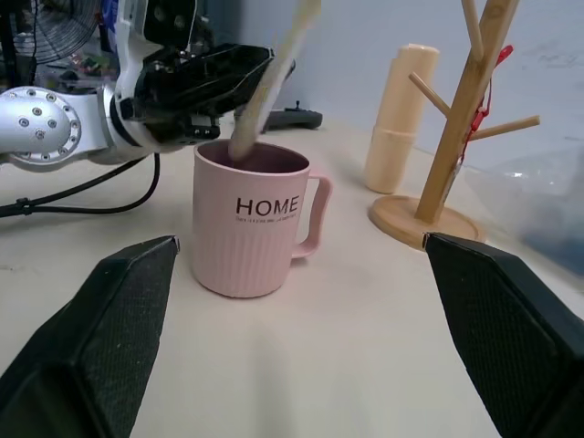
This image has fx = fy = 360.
- Tell me if the surface at x=563, y=212 is farther away than the mug near x=247, y=223.
a. Yes
b. No
- a
- Need depth of the surface at x=568, y=330 from the camera.
a. 2.8cm
b. 5.8cm
- b
- how far between the surface at x=40, y=146 and the toothbrush near x=266, y=77
a. 17.8cm
b. 8.2cm
c. 1.7cm
d. 3.8cm
- a
